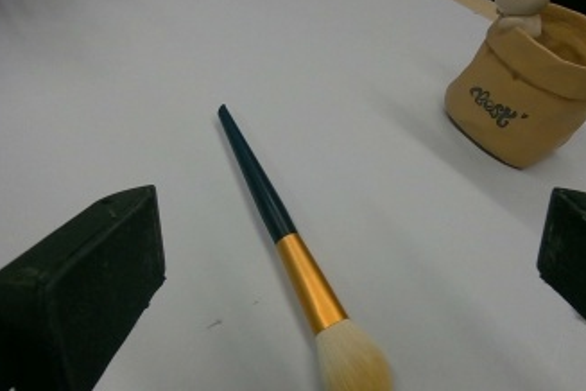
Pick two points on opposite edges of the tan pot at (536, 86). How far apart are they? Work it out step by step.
Actual span ≈ 7.6 cm
Edges: (490, 28), (585, 120)
Apparent span = √((585 − 490)² + (120 − 28)²) = 132 px
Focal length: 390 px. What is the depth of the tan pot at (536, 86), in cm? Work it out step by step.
Distance = focal length × actual span / apparent span = 390 × 7.6 / 132 = 22.5 cm
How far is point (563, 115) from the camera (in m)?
0.218
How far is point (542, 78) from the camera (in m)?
0.209
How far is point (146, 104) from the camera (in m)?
0.245
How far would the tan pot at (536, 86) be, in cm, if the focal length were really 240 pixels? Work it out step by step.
Distance = focal length × actual span / apparent span = 240 × 7.6 / 132 = 13.8 cm
